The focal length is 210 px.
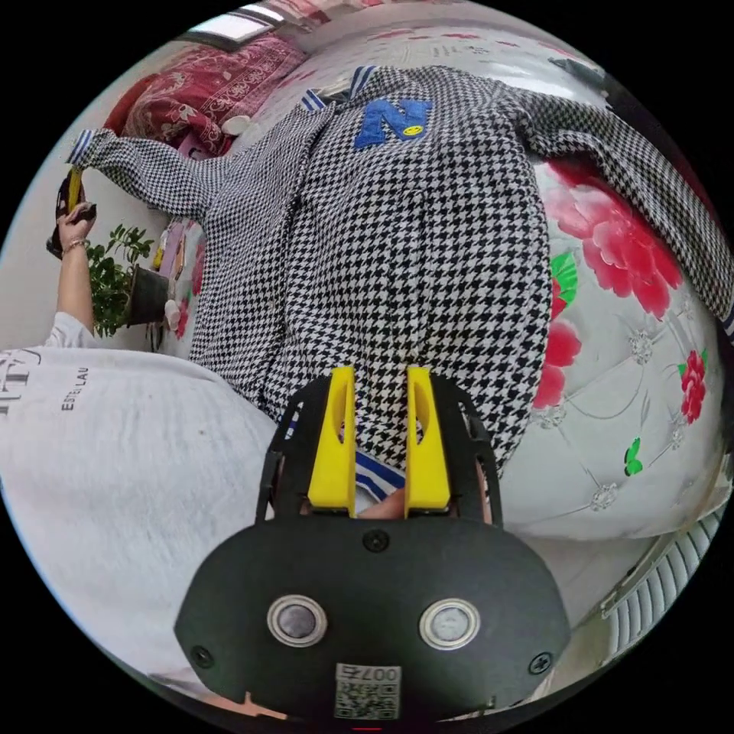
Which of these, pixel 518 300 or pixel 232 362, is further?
pixel 232 362

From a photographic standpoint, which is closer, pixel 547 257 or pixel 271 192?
pixel 547 257

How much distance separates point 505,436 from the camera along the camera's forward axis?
0.491 ft

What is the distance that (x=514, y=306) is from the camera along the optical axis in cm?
14.0

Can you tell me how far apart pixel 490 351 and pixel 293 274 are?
22.6cm

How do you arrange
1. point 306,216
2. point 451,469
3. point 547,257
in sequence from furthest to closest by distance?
point 306,216 > point 547,257 > point 451,469

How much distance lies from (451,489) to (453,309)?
0.141m

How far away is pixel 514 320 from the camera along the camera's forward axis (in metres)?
0.142

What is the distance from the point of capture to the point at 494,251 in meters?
0.137

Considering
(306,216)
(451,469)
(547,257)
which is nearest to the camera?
(451,469)

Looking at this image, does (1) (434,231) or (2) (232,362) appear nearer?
(1) (434,231)

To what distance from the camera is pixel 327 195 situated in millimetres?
197

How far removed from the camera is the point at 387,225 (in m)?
0.167

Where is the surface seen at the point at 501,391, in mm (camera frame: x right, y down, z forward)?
(105, 12, 152)

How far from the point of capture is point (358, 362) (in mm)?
206

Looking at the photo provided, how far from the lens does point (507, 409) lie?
0.491ft

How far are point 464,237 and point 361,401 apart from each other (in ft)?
0.565

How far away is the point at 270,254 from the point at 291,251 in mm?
38

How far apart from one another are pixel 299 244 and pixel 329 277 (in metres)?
0.074

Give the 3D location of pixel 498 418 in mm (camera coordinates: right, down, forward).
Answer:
(104, 34, 152)

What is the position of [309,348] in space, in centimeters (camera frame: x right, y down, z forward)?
(-6.3, -3.0, 22.3)

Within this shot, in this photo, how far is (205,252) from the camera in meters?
0.324

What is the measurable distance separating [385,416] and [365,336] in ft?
0.248
